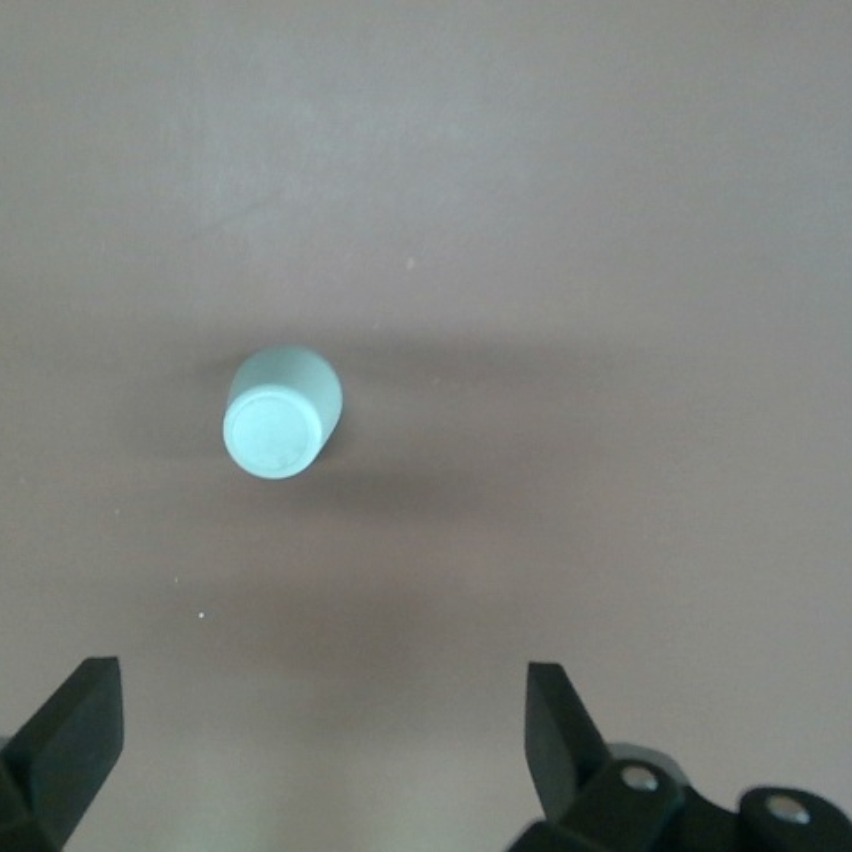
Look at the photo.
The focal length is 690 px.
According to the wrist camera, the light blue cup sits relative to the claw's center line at 0.048 metres up.
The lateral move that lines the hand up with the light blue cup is 0.038 metres to the left.
